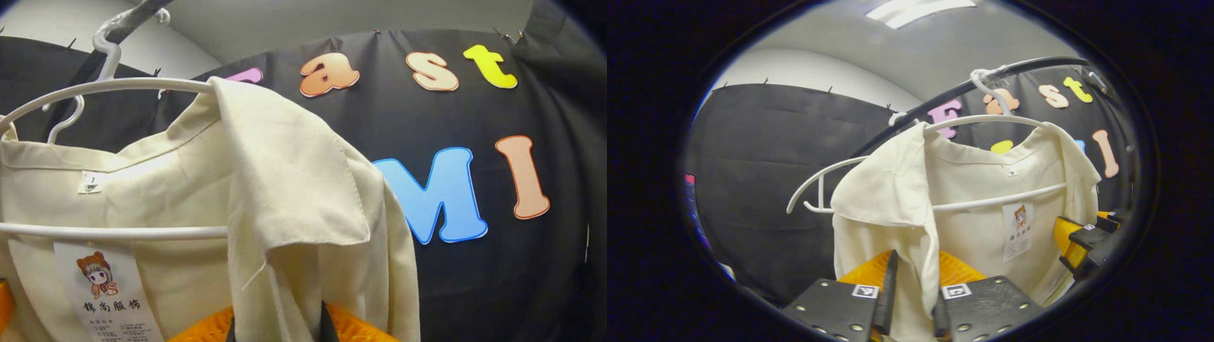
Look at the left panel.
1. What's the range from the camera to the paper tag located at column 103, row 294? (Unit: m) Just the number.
0.082
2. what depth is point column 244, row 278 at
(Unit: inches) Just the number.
3.6
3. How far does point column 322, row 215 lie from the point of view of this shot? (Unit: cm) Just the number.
9.6
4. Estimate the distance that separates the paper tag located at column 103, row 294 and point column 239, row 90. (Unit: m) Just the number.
0.151
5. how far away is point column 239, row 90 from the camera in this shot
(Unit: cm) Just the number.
12.6
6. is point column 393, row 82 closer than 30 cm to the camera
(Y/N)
N.
